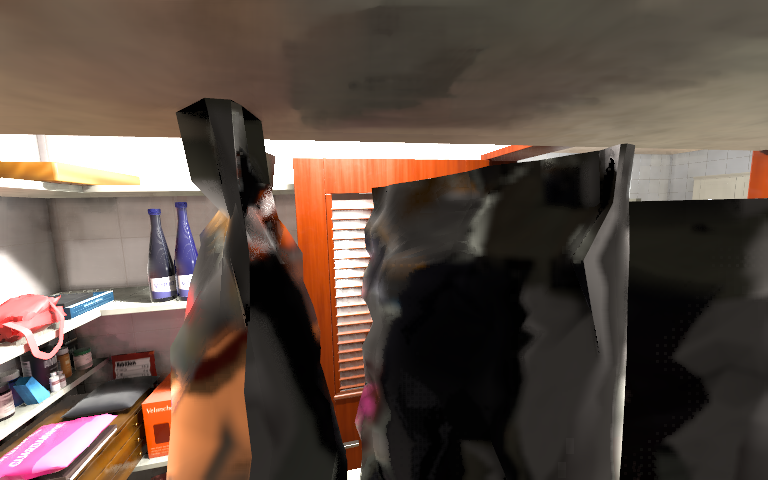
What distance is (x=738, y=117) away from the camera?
24.1 centimetres

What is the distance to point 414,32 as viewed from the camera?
11.1 centimetres

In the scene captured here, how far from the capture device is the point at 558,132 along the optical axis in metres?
0.276

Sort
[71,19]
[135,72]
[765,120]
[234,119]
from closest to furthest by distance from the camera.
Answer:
[234,119], [71,19], [135,72], [765,120]

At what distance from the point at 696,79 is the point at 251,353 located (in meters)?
0.262

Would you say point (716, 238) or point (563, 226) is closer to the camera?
point (563, 226)

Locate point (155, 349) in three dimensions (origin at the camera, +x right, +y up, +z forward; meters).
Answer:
(-0.982, -0.471, 1.223)

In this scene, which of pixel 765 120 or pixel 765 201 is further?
pixel 765 120

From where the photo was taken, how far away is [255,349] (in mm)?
85

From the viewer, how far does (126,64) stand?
129mm

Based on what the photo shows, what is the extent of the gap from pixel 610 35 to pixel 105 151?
61.57 inches

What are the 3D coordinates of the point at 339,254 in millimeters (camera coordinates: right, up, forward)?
(-156, -51, 1000)

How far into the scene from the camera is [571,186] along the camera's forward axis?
0.117 metres

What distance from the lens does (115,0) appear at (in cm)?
9.0

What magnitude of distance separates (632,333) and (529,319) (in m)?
0.128

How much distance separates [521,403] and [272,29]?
0.175 metres

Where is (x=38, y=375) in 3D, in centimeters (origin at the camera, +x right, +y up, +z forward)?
(-116.2, -45.6, 95.6)

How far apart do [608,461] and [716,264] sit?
0.136 m

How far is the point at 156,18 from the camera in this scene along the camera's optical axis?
9.9cm

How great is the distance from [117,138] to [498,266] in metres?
1.529

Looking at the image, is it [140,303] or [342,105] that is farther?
[140,303]

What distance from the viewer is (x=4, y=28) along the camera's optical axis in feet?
0.335

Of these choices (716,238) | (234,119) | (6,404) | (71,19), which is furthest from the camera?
(6,404)
